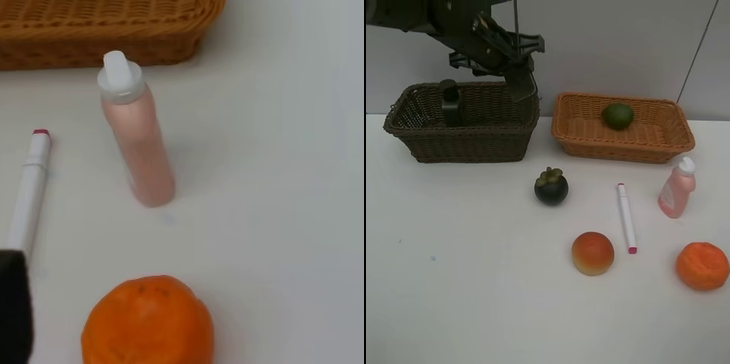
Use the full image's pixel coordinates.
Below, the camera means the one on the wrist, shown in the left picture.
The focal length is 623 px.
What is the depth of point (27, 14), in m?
0.612
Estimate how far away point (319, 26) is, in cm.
57.5
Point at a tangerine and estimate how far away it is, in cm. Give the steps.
Location: (149, 323)
Edges: (87, 319), (211, 319)
Apparent span = 211 - 87 = 124 px
Physical span ≈ 6.9 cm
Distance from the camera = focal length * physical span / apparent span = 623 * 6.9 / 124 = 34.7 cm
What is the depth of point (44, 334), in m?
0.393
